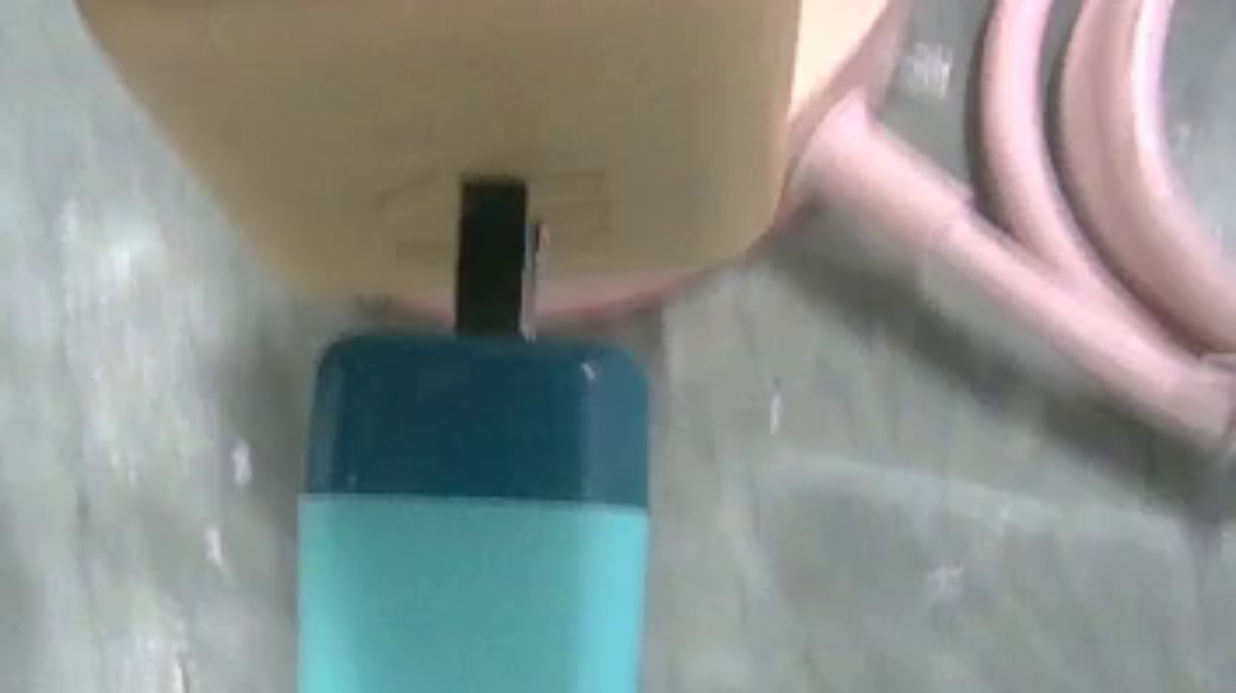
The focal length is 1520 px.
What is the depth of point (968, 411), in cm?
18.8
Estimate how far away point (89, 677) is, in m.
0.193
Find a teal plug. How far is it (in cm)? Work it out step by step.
Position in the image: (474, 463)
Opposite edges: (300, 618), (639, 635)
Span in pixels = √((639 − 300)² + (635 − 618)²) = 339 px
True span ≈ 2.6 cm
Distance from the camera = focal length × true span / span in pixels = 1520 × 2.6 / 339 = 11.7 cm
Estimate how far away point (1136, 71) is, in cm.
18.4
